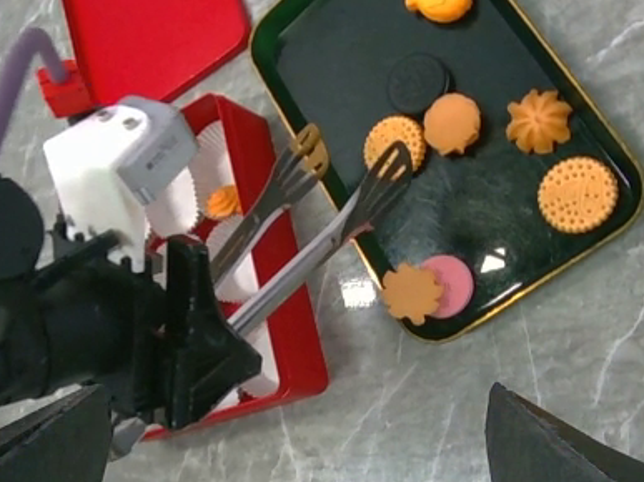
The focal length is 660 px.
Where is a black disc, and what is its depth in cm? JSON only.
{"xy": [416, 83], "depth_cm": 48.0}
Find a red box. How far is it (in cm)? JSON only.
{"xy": [292, 326], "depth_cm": 49.5}
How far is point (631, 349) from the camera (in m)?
0.409
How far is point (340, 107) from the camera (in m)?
0.520
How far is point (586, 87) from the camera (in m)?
0.430
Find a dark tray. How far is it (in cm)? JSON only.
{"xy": [328, 44], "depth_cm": 52.9}
